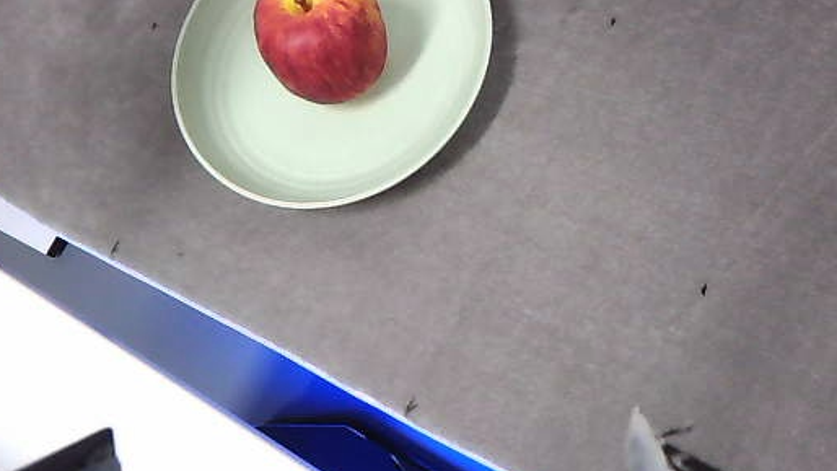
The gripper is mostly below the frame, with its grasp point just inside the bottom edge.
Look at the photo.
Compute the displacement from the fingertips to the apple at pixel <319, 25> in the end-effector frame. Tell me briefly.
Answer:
31 mm left, 71 mm up and 298 mm forward.
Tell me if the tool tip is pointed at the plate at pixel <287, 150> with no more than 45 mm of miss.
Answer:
No.
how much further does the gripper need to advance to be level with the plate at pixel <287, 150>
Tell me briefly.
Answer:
Roughly 342 mm ahead of the tips.
